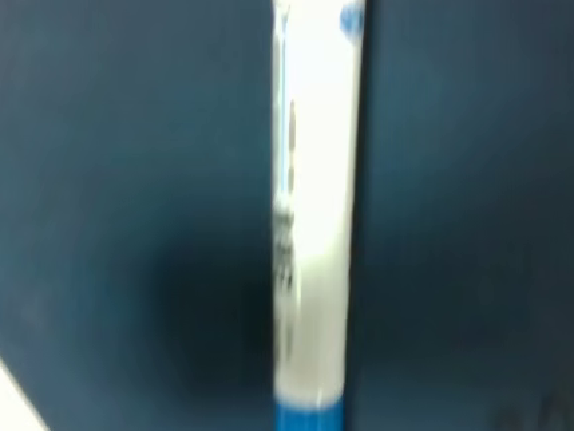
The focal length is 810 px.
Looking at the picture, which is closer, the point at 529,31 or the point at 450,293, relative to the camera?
the point at 529,31

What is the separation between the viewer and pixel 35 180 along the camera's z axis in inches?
6.64

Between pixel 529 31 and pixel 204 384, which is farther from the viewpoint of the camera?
pixel 204 384

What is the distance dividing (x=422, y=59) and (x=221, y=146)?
45 mm

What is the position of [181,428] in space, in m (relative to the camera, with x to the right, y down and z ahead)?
(-0.026, 0.052, 0.196)

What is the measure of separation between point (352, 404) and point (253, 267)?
0.045 metres

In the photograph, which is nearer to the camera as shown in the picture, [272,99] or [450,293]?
[272,99]

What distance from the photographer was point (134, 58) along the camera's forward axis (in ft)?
0.525

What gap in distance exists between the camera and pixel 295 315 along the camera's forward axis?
0.574 feet

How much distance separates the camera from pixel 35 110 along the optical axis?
16.3 centimetres

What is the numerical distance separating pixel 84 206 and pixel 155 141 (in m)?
0.021

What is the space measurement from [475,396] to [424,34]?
0.298ft

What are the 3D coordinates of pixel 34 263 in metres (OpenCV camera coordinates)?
(-0.055, 0.010, 0.177)

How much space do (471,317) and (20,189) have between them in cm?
10.5

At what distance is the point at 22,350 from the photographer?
0.186 metres

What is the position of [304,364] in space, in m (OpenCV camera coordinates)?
(0.004, 0.033, 0.179)

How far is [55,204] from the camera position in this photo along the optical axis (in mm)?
171

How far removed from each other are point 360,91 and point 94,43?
0.054 metres

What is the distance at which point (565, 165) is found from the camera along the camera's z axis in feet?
0.584

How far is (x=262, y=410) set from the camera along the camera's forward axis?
0.196 meters

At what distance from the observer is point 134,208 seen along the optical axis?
173 mm
